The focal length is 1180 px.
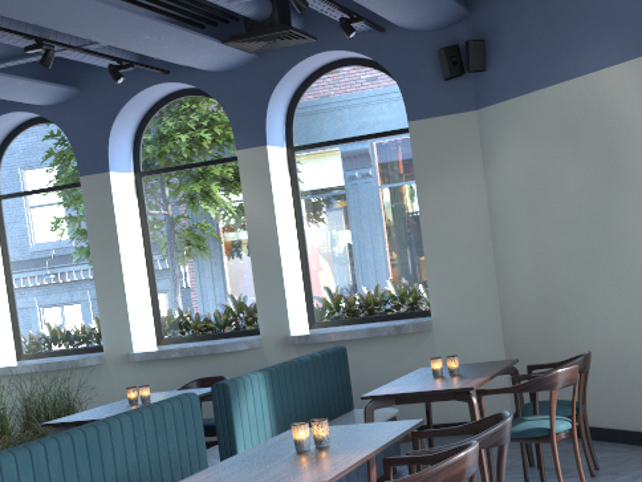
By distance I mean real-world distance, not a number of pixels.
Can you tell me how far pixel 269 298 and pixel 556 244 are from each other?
2.73 meters

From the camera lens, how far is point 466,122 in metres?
9.89

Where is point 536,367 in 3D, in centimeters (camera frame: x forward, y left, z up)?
(794, -146, -86)

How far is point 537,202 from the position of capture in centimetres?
921

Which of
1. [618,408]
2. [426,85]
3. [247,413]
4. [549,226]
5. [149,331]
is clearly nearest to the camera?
[247,413]

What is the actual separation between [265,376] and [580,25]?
346cm

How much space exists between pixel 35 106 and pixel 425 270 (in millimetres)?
4002

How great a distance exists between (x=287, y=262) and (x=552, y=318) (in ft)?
8.45

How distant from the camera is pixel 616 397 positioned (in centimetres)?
855

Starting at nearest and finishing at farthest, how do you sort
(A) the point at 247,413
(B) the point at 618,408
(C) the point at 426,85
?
(A) the point at 247,413 < (B) the point at 618,408 < (C) the point at 426,85

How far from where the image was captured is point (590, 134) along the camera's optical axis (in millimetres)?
8562

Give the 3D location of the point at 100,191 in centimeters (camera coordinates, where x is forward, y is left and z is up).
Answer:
(1105, 206, 45)

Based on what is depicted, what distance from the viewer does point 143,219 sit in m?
11.4

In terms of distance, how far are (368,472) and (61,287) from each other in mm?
5704

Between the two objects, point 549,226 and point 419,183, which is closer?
point 549,226

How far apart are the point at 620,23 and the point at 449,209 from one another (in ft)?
7.69

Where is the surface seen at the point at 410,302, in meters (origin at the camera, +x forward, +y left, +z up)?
(10.58, -0.81, -0.55)

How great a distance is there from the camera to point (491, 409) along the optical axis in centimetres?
985

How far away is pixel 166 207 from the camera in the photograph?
11376 mm

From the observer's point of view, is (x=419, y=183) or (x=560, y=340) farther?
(x=419, y=183)

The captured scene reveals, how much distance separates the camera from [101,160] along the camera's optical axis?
11.0 metres

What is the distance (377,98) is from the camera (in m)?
10.7

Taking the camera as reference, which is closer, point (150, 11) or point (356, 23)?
point (356, 23)
